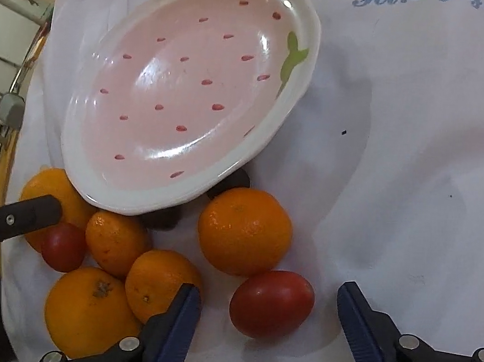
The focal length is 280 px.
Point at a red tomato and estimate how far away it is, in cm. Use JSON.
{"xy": [271, 303], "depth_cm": 11.1}
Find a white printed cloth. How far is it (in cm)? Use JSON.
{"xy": [459, 161], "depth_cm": 11.4}
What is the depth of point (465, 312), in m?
0.099
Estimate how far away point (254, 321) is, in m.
0.113
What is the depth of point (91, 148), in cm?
17.3
